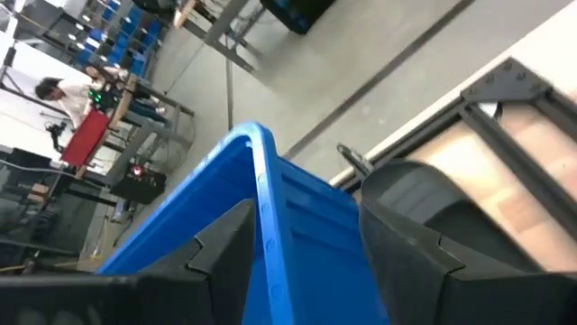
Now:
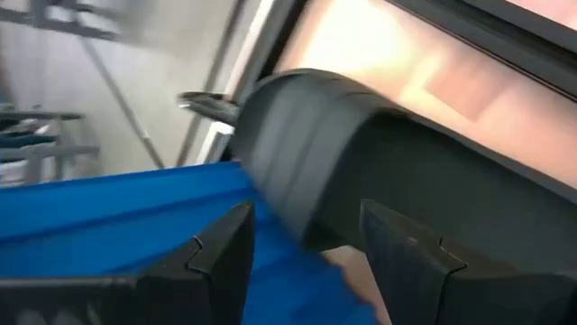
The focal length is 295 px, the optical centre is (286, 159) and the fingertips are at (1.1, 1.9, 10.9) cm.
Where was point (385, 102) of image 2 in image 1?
[471, 199]
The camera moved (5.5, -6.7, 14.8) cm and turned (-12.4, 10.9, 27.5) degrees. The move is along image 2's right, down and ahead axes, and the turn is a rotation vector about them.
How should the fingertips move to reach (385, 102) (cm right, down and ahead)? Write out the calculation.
Same point in image 1: (471, 199)
Lens distortion: small
Corrected for the turn = (471, 199) rotated by (12.4, -10.9, -27.5) degrees = (389, 65)
Parallax in y = 65 - 102 = -37 px
Pixels from centre = 65 - 159 = -94 px
Depth = (focal length * move down - pixels from centre * move ahead) / parallax = (295 * (-6.7) - (-94) * 14.8) / (-37) = (-1976.5 - (-1391.2)) / (-37) = -585.3 / (-37) = 15.8 cm
Right of the camera = (x - centre x) * depth / focal length = (385 - 286) * 15.8 / 295 = 5.3 cm
Down from the camera = (y - centre y) * depth / focal length = (102 - 159) * 15.8 / 295 = -3.1 cm
Offset = (right, down, depth) - fingertips = (5.3, -3.1, 15.8) - (1.1, 1.9, 10.9) = (4.2, -5.0, 4.9) cm
Between the fingers? no
